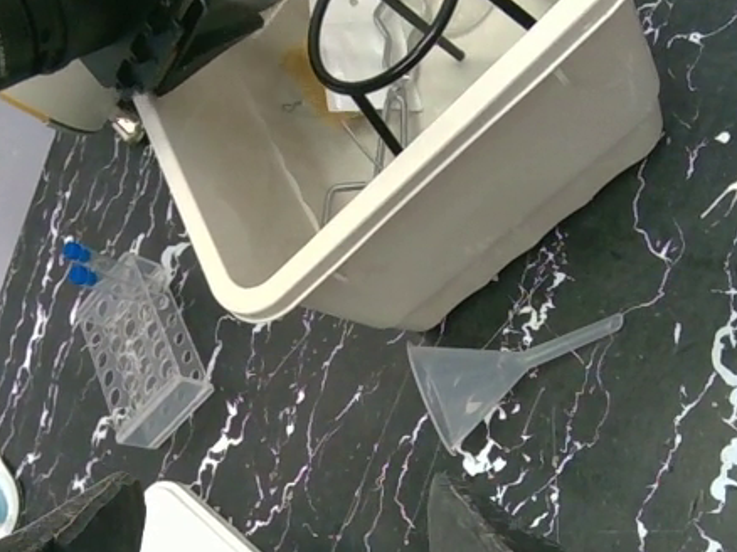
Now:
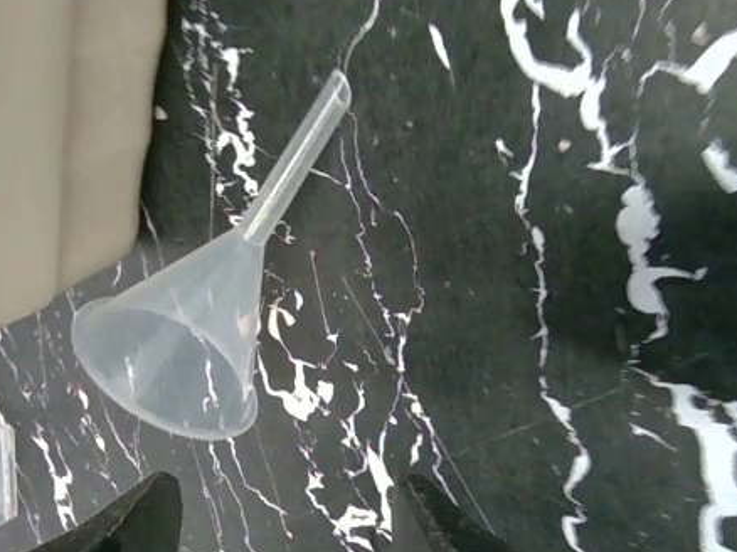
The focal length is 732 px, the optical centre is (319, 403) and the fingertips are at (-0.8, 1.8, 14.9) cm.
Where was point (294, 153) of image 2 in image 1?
[570, 338]
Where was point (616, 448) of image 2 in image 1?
out of view
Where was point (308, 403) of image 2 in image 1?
[482, 466]
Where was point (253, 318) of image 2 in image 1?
[494, 402]
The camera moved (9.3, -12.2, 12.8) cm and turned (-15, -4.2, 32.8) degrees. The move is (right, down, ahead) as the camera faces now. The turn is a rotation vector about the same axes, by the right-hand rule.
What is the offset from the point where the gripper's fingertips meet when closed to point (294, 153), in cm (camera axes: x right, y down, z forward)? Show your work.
In image 1: (570, 338)
Lens distortion: small
With the camera's turn undone = (570, 338) rotated by (15, 4.2, -32.8) degrees = (511, -19)
Parallax in x = 511 - 294 = 217 px
Pixels from centre = 511 - 319 = 192 px
Depth = (focal length × move right - pixels from centre × move ahead) / parallax = (732 × 9.3 - 192 × 12.8) / 217 = (6807.6 - 2457.6) / 217 = 4350 / 217 = 20.0 cm
Right of the camera = (x - centre x) × depth / focal length = (294 - 319) × 20.0 / 732 = -0.7 cm
Down from the camera = (y - centre y) × depth / focal length = (153 - 403) × 20.0 / 732 = -6.8 cm
From the fingertips = (right, down, depth) - fingertips = (-0.7, -6.8, 20.0) - (-0.8, 1.8, 14.9) = (0.1, -8.6, 5.1) cm
Would the fingertips close on that exact spot? no
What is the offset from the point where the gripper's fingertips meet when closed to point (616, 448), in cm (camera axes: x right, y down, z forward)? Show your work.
In image 1: out of view, so can't triangulate
Depth by eye ≈ 18.3 cm
Right of the camera = (x - centre x) × depth / focal length = (616 - 319) × 18.3 / 732 = 7.4 cm
Down from the camera = (y - centre y) × depth / focal length = (448 - 403) × 18.3 / 732 = 1.1 cm
From the fingertips = (right, down, depth) - fingertips = (7.4, 1.1, 18.3) - (-0.8, 1.8, 14.9) = (8.2, -0.7, 3.4) cm
Would the fingertips close on that exact spot? no
